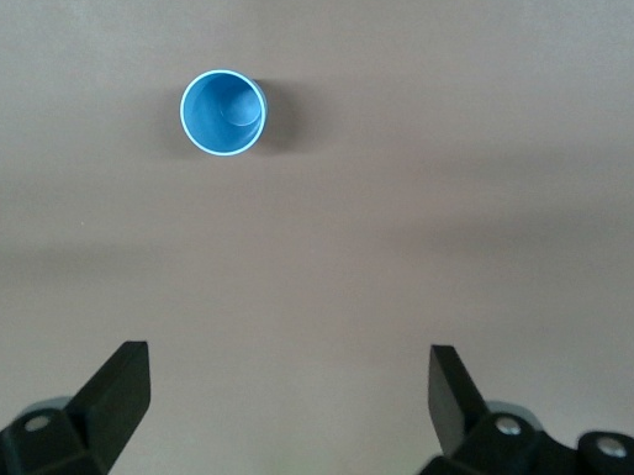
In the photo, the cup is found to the left of the gripper.
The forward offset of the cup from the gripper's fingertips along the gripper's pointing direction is 39.2 cm.
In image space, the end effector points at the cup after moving up.
